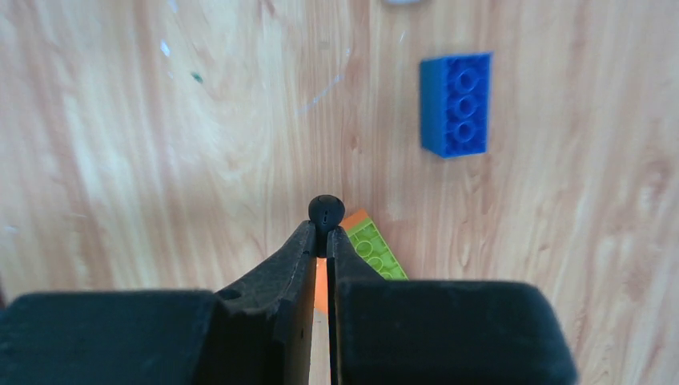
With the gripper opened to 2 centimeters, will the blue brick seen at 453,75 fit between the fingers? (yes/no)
no
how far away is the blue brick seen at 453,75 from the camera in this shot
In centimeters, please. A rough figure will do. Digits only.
22
